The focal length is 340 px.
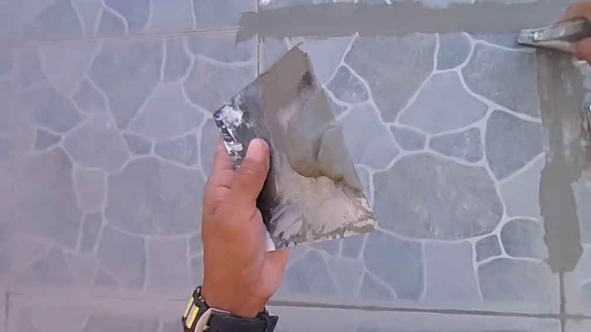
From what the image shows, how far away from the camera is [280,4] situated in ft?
1.654

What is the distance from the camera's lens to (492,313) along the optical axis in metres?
0.436

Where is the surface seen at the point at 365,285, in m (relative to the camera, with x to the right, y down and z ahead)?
(0.098, 0.166, 0.462)

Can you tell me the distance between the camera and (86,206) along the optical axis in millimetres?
531

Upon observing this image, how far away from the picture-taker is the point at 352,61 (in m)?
0.480

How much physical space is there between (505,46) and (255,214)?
0.421 metres

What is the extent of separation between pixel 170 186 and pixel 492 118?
0.470 metres

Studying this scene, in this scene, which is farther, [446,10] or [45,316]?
[45,316]

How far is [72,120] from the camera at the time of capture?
0.547 meters

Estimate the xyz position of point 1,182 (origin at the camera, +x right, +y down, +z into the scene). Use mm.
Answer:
(-471, 27, 565)

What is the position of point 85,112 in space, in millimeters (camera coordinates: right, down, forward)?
(-327, -84, 544)

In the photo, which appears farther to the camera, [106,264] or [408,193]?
[106,264]

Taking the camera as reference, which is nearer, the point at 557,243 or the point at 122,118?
the point at 557,243

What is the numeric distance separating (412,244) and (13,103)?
2.137 feet

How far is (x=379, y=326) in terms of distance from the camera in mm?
454

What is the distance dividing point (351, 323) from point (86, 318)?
0.398 m

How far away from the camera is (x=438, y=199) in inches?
17.82

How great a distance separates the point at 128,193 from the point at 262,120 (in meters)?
0.351

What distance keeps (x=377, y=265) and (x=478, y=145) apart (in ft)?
0.701

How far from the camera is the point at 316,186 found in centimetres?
24.3

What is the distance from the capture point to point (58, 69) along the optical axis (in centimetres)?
56.0
